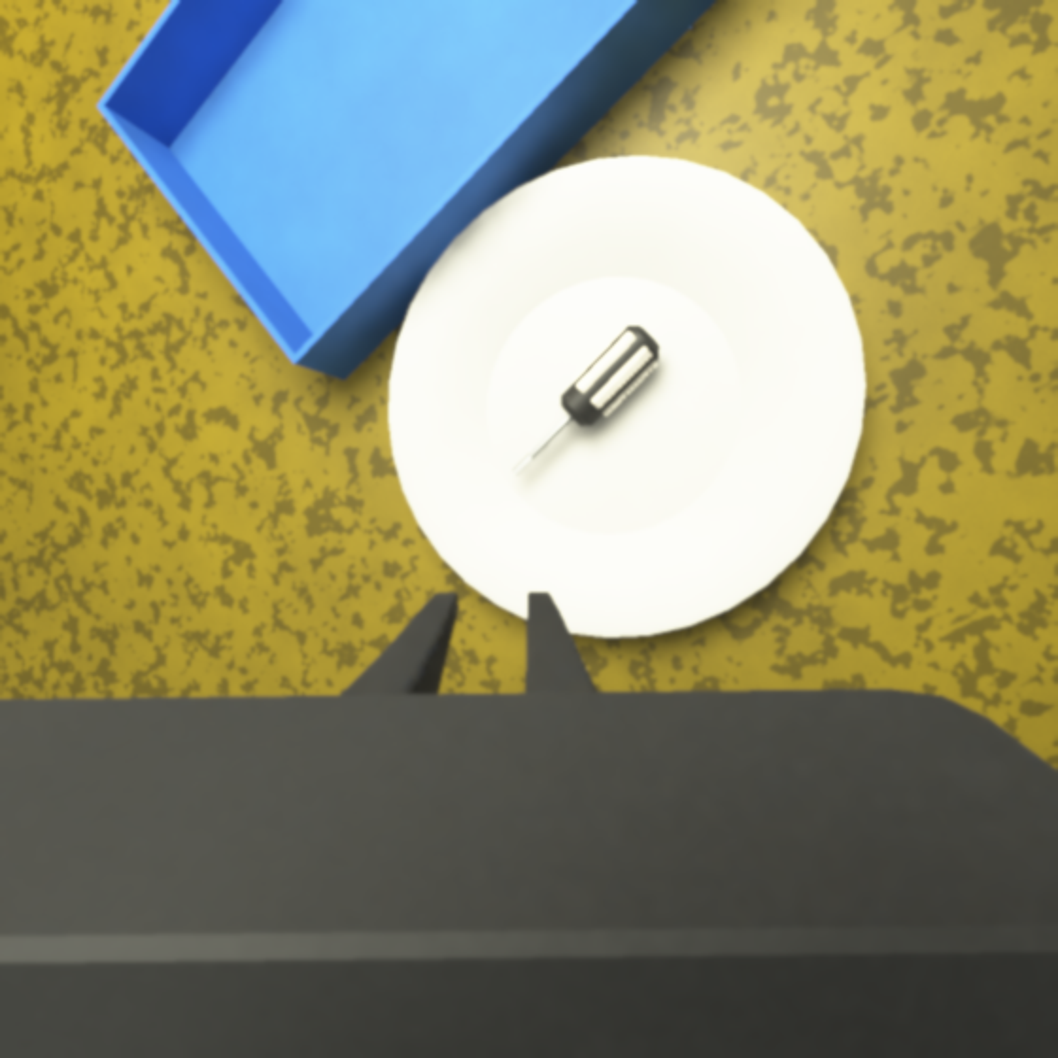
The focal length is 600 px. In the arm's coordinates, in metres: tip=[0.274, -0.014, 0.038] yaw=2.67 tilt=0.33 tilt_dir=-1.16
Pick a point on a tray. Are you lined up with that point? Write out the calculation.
Tray: at (367, 136)
Spot straight below the gripper: (569, 559)
Error right in the picture ≈ -0.091 m
Error up in the picture ≈ 0.188 m
Picture right, in the arm's axes = (cos(yaw), sin(yaw)) = (cos(2.67), sin(2.67)) = (-0.891, 0.454)
Picture up, in the arm's axes = (-sin(yaw), cos(yaw)) = (-0.454, -0.891)
Move = error right × picture right + error up × picture up = -0.091 × (-0.891, 0.454) + 0.188 × (-0.454, -0.891) = (-0.004, -0.209) m
Target = tip + move = (0.274, -0.014) + (-0.004, -0.209) = (0.270, -0.223) m
Length of the move = √((-0.004)² + (-0.209)²) = 0.209 m
Lined up (within 0.02 m)? 0.209 ≥ 0.02, so no
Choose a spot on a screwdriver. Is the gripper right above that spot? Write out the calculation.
Screwdriver: at (603, 382)
Spot straight below the gripper: (569, 559)
Error right in the picture ≈ 0.016 m
Error up in the picture ≈ 0.069 m
Picture right, in the arm's axes = (cos(yaw), sin(yaw)) = (cos(2.67), sin(2.67)) = (-0.891, 0.454)
Picture up, in the arm's axes = (-sin(yaw), cos(yaw)) = (-0.454, -0.891)
Move = error right × picture right + error up × picture up = 0.016 × (-0.891, 0.454) + 0.069 × (-0.454, -0.891) = (-0.046, -0.054) m
Target = tip + move = (0.274, -0.014) + (-0.046, -0.054) = (0.228, -0.068) m
Length of the move = √((-0.046)² + (-0.054)²) = 0.071 m
Lined up (within 0.02 m)? 0.071 ≥ 0.02, so no
